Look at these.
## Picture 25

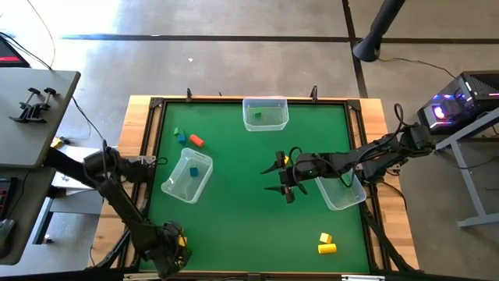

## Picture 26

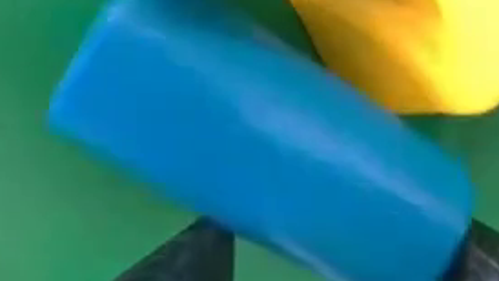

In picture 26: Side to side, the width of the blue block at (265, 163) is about 2.7 centimetres.
